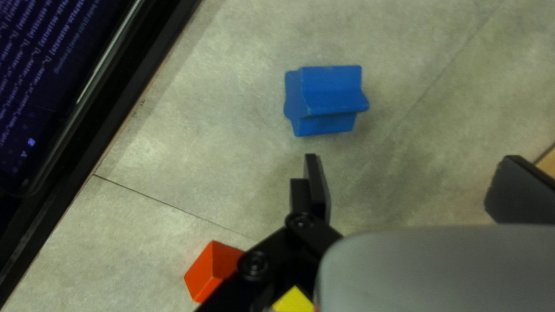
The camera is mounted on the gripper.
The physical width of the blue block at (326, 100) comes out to 5.0 centimetres.
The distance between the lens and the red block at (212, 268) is 22.0 centimetres.
